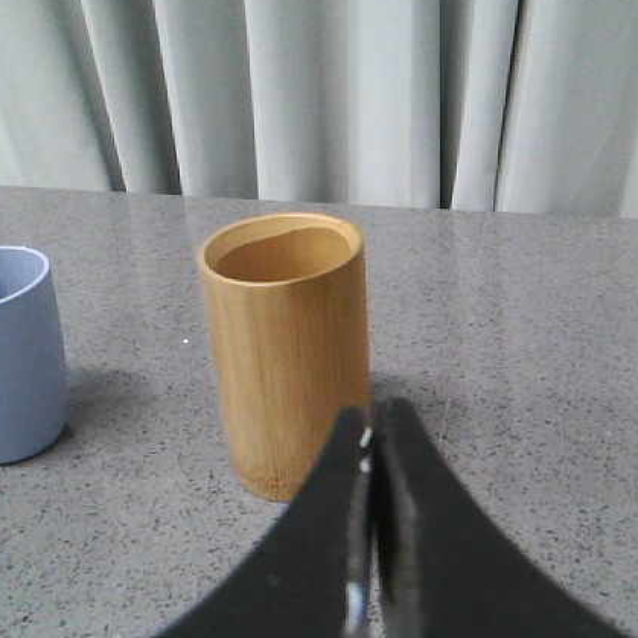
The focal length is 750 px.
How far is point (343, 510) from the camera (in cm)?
8.2
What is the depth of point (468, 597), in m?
0.065
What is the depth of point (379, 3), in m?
0.668
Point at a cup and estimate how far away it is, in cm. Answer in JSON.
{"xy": [274, 311], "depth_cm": 33.2}
